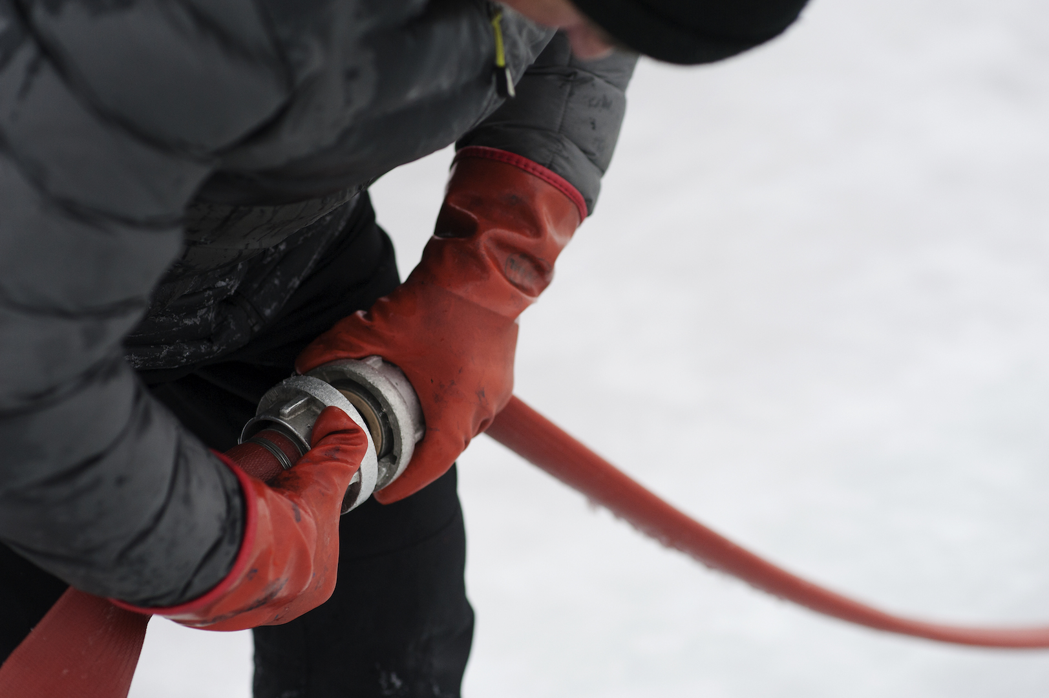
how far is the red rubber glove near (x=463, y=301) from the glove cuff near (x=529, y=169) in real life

Best guess: 11.7 centimeters.

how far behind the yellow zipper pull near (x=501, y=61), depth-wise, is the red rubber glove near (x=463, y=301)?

Roughly 20.6 centimeters farther from the camera.

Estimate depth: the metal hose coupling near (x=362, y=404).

Roughly 93.8 centimeters.

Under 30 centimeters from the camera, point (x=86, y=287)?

no

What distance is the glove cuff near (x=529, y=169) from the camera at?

The glove cuff near (x=529, y=169) sits about 100.5 centimeters away.

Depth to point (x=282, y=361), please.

Around 104.5 centimeters.

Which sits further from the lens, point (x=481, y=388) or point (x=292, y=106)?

Point (x=481, y=388) is the more distant one.

